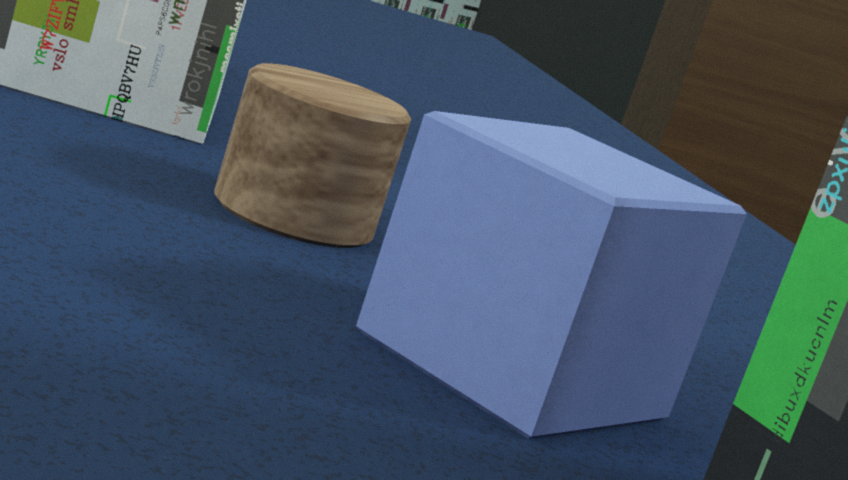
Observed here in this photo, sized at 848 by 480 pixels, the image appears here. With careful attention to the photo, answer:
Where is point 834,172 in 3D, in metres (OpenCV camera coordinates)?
(0.069, -0.011, 0.250)

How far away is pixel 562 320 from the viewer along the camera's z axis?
280 mm

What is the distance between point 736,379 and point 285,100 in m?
0.132

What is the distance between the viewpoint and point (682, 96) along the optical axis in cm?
237.9

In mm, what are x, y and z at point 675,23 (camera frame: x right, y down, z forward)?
(412, -355, 2443)

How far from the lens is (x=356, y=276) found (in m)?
0.354

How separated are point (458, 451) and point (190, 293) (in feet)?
0.231

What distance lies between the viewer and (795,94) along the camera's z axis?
2426 mm

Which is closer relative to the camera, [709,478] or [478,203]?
[709,478]

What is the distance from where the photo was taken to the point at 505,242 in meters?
0.289

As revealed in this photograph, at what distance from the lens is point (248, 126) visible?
36.7cm

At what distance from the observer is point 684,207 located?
292 mm

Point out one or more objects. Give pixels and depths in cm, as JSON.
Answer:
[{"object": "cube", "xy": [546, 274], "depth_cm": 28.3}]

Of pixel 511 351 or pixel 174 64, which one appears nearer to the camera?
pixel 511 351

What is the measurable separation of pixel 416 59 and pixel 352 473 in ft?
1.709

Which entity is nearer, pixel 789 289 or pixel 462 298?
pixel 789 289

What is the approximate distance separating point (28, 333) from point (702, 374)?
17.6cm

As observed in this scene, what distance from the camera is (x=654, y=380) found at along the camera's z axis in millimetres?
311
